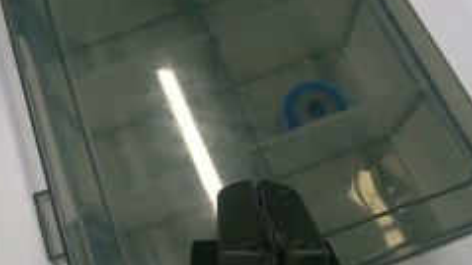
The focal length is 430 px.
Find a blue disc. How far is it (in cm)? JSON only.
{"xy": [314, 99], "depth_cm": 18.1}
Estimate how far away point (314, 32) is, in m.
0.178
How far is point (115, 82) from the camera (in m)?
0.196
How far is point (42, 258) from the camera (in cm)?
17.6
